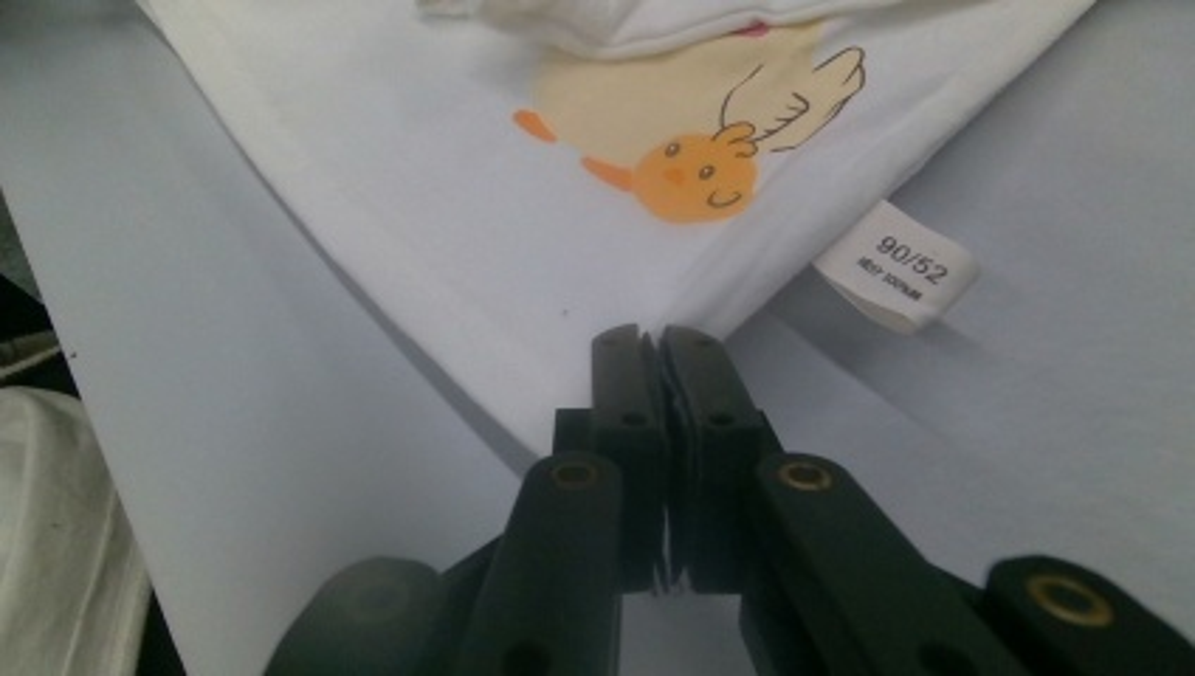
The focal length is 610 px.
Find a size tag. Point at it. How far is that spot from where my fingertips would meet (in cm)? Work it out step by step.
Where the fingertips would meet: at (644, 372), depth ≈ 11.2 cm
Size tag: at (894, 266), depth ≈ 10.4 cm
Forward = object depth - fingertip depth = 10.4 - 11.2 = -0.8 cm
Right of the fingertips ≈ 4.2 cm
Down from the fingertips ≈ -1.8 cm
Straight-line distance = √(forward² + right² + down²) = √((-0.8)² + 4.2² + (-1.8)²) = 4.6 cm
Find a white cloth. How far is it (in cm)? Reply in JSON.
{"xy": [71, 570], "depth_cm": 21.0}
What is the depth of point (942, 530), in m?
0.112
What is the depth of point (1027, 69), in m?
0.148
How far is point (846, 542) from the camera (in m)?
0.059
